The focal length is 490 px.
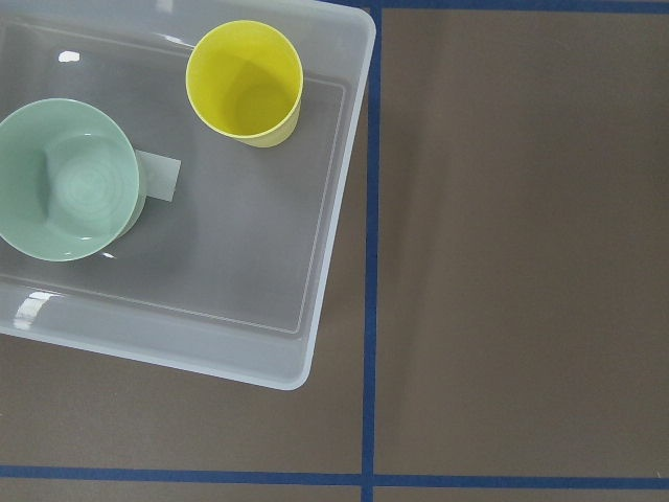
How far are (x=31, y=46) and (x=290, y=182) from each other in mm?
242

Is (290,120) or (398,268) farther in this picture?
(398,268)

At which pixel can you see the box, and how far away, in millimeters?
[241, 261], 403 millimeters

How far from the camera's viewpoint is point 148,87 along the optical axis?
0.401 m

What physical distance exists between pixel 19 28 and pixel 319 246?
0.307 meters

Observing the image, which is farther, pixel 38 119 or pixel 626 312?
pixel 626 312

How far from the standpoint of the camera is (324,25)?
1.048 ft

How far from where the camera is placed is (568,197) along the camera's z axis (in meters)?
0.400

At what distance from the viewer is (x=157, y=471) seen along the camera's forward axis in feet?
1.332

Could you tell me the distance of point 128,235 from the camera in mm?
403

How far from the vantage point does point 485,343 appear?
0.403m

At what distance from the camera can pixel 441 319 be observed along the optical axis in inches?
15.85

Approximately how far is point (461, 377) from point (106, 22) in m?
0.407

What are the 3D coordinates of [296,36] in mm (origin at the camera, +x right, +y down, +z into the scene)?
(-27, -154, 343)

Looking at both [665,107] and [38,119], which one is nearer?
[38,119]

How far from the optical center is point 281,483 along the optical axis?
0.405 meters

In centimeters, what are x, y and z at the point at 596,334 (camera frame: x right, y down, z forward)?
(21.6, 6.6, 40.2)

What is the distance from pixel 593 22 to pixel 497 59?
0.084 meters
